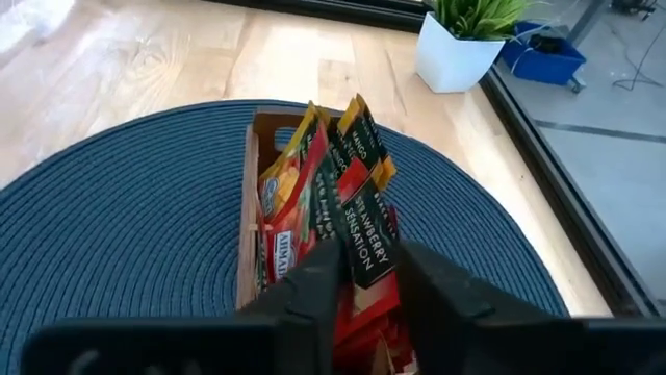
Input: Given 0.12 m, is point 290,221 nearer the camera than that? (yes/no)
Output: No.
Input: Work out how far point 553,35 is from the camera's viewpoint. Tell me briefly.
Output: In camera coordinates, point 553,35 has a depth of 2.265 m.
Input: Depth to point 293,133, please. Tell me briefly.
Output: The camera is separated from point 293,133 by 0.225 m.
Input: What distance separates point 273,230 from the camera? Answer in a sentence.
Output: From the look of it, point 273,230 is 0.173 m from the camera.
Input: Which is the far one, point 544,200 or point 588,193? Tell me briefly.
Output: For point 544,200 versus point 588,193, the deeper object is point 588,193.
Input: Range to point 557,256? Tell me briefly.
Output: The distance from the camera to point 557,256 is 0.258 m.
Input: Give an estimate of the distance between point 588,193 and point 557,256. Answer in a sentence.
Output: A string stretched from point 588,193 to point 557,256 would measure 1.691 m.
